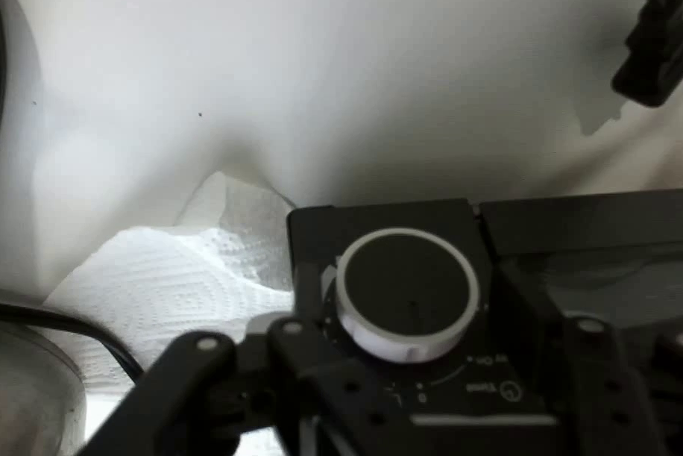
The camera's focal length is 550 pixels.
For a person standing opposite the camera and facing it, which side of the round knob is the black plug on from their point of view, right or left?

left

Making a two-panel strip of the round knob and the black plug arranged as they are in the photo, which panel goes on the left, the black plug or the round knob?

the round knob

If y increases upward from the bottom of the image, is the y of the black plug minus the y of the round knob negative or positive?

positive

